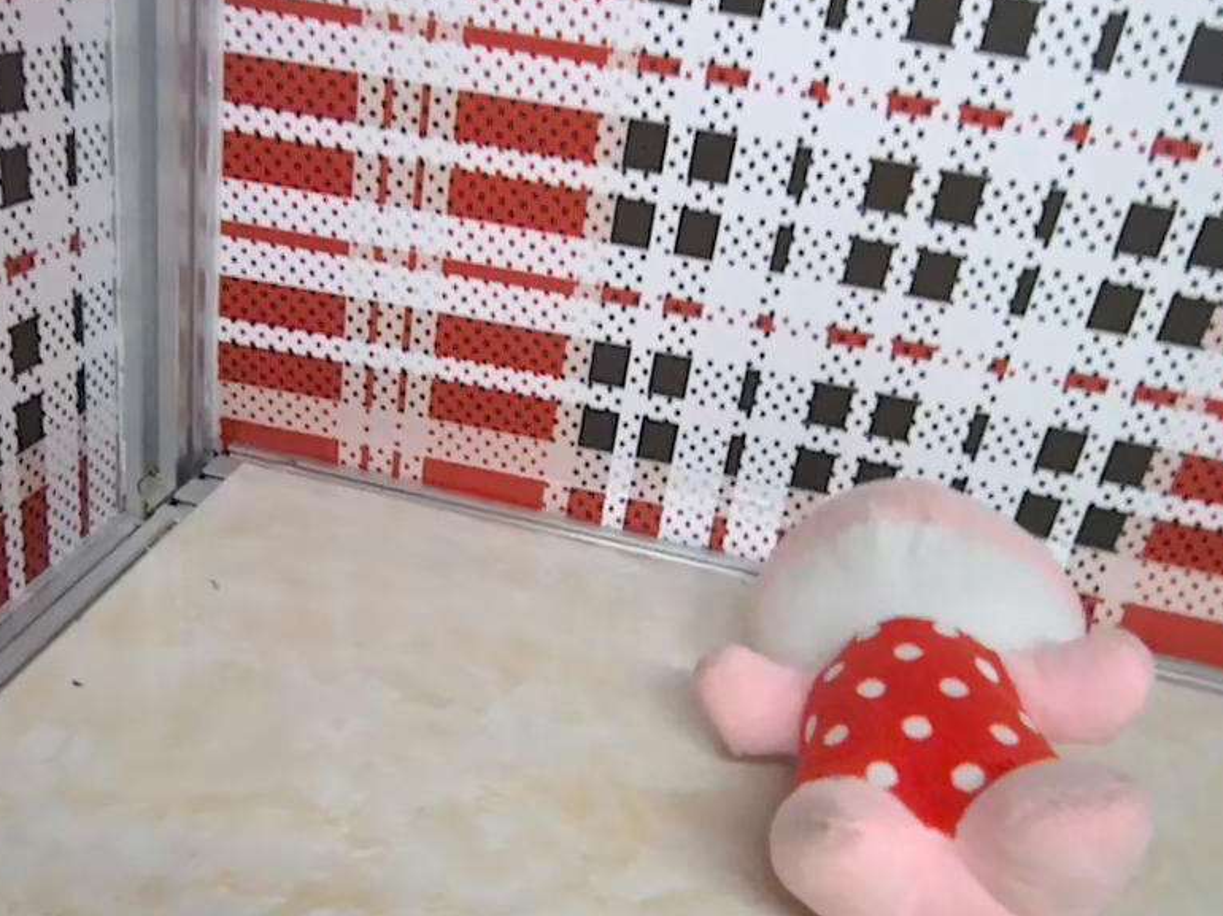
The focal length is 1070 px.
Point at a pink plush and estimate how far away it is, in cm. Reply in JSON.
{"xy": [925, 742], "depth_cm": 30.5}
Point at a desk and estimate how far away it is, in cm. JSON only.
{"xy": [366, 842], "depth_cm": 32.9}
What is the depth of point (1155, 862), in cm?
36.9
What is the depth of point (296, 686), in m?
0.390
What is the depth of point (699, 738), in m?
0.393
